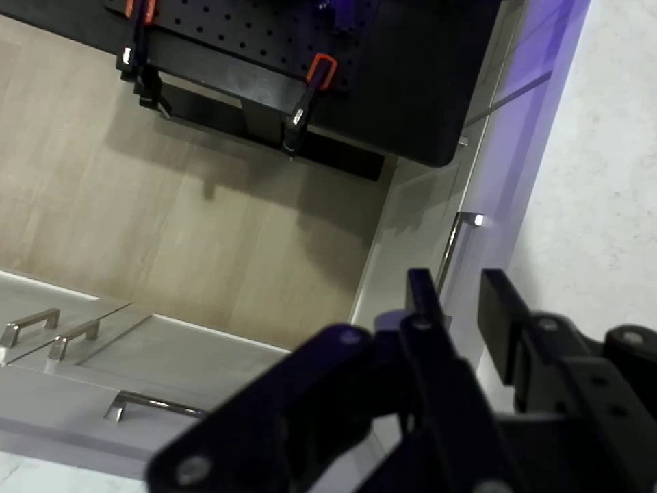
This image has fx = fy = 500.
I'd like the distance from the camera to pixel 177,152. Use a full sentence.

The z-distance from the camera to pixel 177,152 is 1299 mm.

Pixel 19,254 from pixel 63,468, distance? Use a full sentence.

The real-world distance between pixel 19,254 and pixel 63,468 is approximately 1018 mm.

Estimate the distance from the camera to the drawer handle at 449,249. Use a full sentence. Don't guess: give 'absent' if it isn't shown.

The depth of the drawer handle at 449,249 is 619 mm.

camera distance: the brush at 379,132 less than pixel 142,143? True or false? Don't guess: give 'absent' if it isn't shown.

absent

